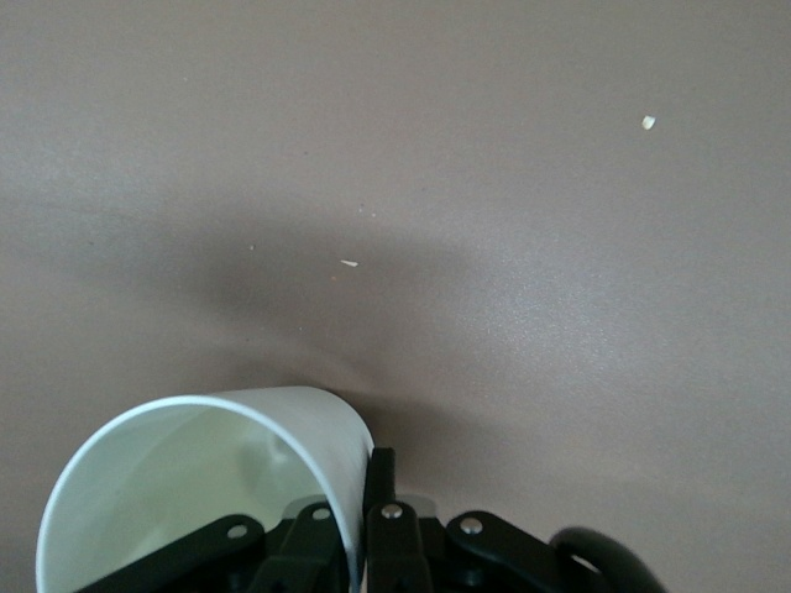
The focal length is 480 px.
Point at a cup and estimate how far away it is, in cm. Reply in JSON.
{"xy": [182, 462], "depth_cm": 16.6}
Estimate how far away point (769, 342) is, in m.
0.179
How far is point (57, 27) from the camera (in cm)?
18.5
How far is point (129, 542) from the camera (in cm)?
14.3
